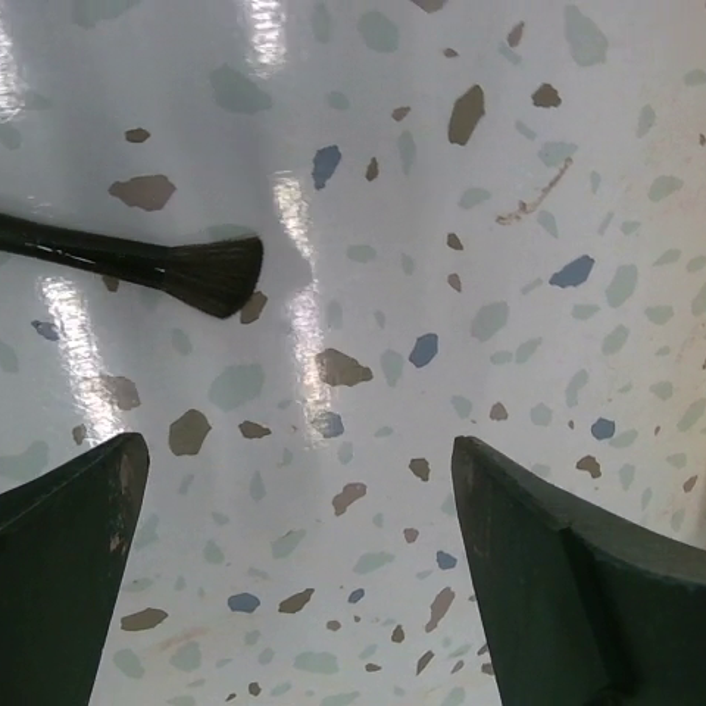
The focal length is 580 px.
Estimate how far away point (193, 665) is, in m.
0.278
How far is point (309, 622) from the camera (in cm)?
28.7
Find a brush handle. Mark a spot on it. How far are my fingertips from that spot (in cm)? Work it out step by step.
Where the fingertips would meet: at (296, 452), depth ≈ 14.8 cm
Brush handle: at (108, 256), depth ≈ 19.0 cm
Ahead = object depth − fingertip depth = 19.0 − 14.8 = 4.2 cm
Right of the fingertips ≈ -6.5 cm
Down from the fingertips ≈ -5.8 cm
Distance = √(ahead² + right² + down²) = √(4.2² + (-6.5)² + (-5.8)²) = 9.7 cm
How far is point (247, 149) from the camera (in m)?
0.195
